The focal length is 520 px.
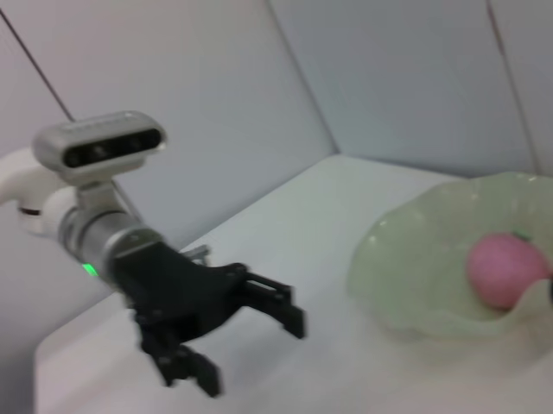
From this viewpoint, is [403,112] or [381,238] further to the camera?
[403,112]

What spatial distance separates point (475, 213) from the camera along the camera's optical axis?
0.532 metres

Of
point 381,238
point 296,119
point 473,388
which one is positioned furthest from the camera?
point 296,119

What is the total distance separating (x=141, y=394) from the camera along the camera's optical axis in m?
0.572

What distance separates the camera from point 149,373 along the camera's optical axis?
1.963ft

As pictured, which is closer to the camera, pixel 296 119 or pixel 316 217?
pixel 316 217

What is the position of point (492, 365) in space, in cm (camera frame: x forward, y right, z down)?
(40.4, 16.0, 12.0)

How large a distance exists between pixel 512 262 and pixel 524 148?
0.642 feet

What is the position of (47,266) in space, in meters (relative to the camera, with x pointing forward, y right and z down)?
(0.802, -0.358, 0.088)

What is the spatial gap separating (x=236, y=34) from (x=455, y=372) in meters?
0.620

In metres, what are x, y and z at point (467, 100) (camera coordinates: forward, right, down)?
(0.591, 0.207, -0.121)

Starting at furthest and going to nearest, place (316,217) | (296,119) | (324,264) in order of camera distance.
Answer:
(296,119)
(316,217)
(324,264)

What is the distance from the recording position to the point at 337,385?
1.496 feet

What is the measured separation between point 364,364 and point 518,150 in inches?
11.43

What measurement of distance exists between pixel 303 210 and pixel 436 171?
20.1 cm

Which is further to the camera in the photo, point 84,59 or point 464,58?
point 84,59

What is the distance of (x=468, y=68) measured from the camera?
0.562 m

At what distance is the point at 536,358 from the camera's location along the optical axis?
1.287 ft

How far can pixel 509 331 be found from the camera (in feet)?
1.391

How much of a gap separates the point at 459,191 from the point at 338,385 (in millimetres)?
233

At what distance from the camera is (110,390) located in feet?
1.986

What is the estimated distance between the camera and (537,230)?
0.486 metres

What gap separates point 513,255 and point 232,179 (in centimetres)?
54.7
